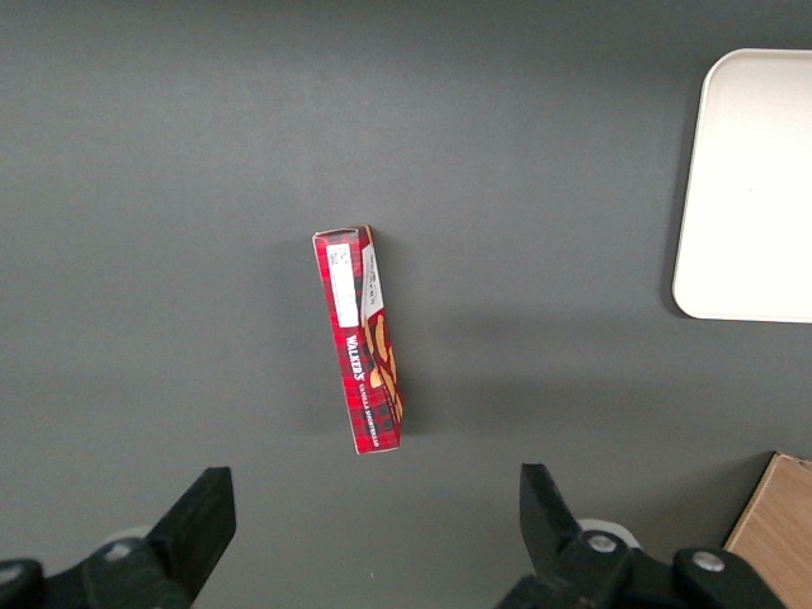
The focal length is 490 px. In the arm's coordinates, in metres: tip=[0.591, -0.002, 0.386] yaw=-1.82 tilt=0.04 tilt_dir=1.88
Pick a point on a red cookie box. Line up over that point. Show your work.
Red cookie box: pixel (362, 340)
Going straight down, the gripper lands at: (409, 292)
Offset right in the picture ≈ -0.040 m
Offset up in the picture ≈ -0.027 m
Picture right, in the arm's axes = (cos(yaw), sin(yaw)) = (cos(-1.82), sin(-1.82)) = (-0.247, -0.969)
Picture up, in the arm's axes = (-sin(yaw), cos(yaw)) = (0.969, -0.247)
Move = offset right · picture right + offset up · picture up = -0.040 · (-0.247, -0.969) + (-0.027) · (0.969, -0.247) = (-0.016, 0.045) m
Goal = tip + move = (0.591, -0.002) + (-0.016, 0.045) = (0.575, 0.043) m
Length of the move = √((-0.016)² + 0.045²) = 0.048 m
Lined up before moving (within 0.02 m)? 0.048 ≥ 0.02, so no
